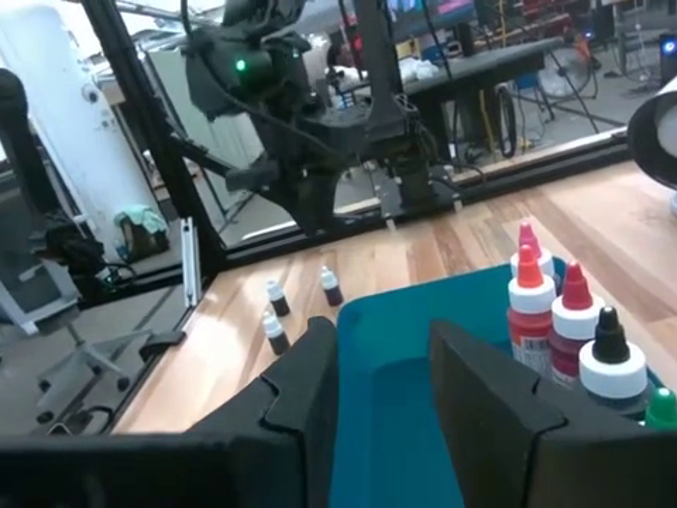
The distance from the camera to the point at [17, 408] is 239 cm.
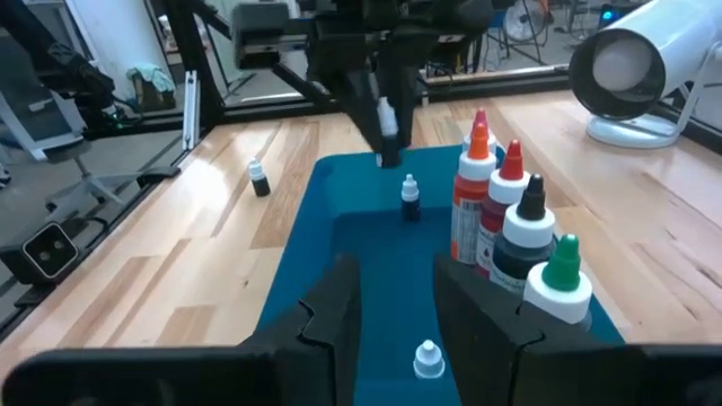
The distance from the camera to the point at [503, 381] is 6 cm.
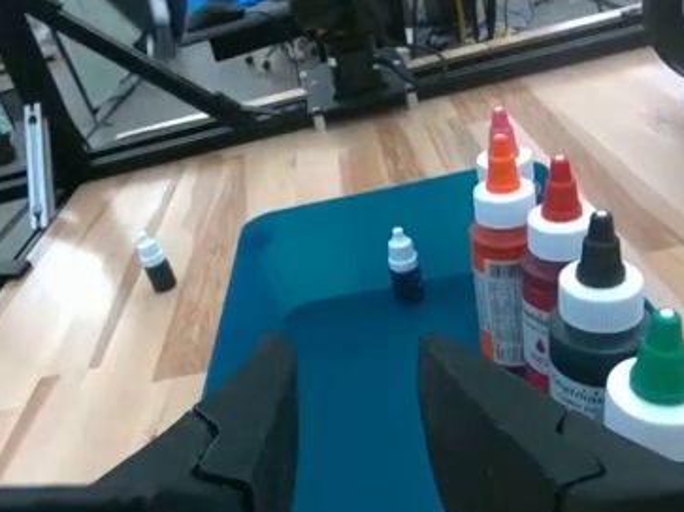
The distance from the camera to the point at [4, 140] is 365 cm.
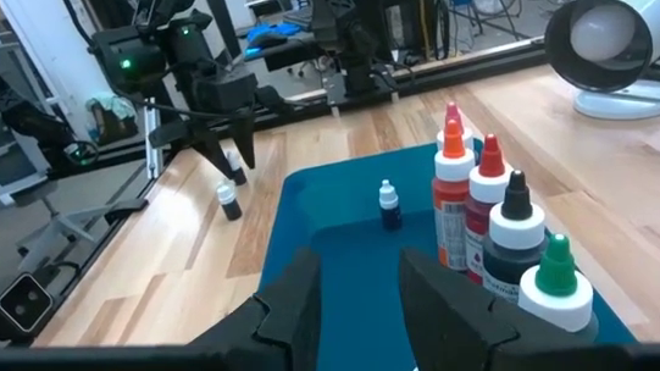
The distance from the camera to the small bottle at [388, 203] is 37 cm.
